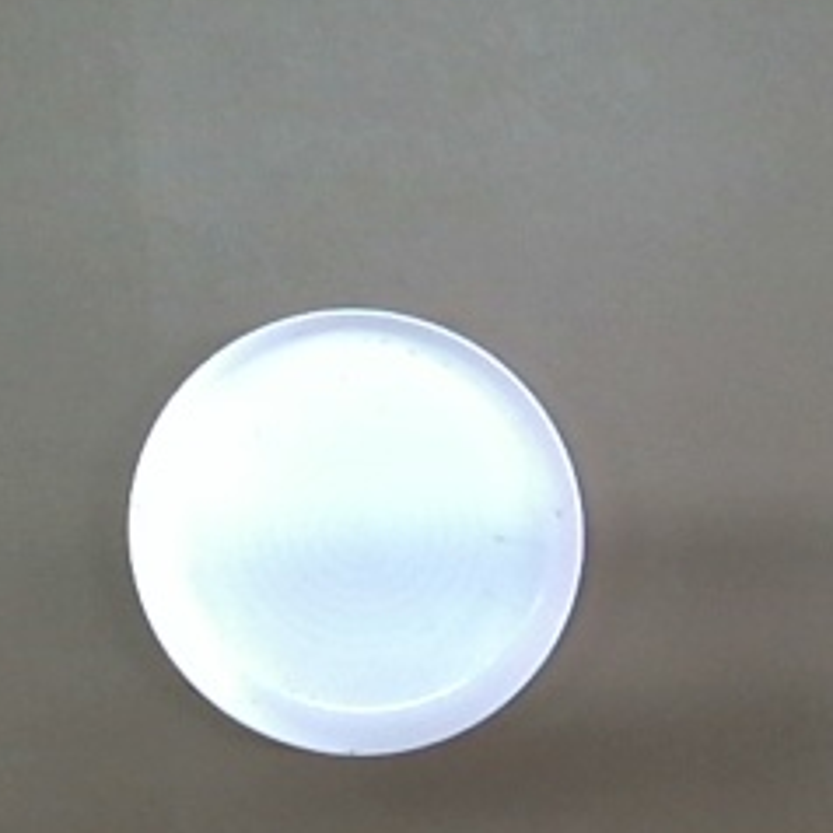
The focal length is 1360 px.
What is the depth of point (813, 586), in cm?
57.8
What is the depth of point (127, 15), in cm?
52.8
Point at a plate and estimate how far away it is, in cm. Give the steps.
Location: (351, 488)
Edge pixels: (156, 431), (557, 632)
Apparent size = √((557 − 156)² + (632 − 431)²) = 449 px
Physical size ≈ 18.3 cm
Distance = focal length × physical size ÷ apparent size = 1360 × 18.3 ÷ 449 = 55.4 cm
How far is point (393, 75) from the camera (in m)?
0.534
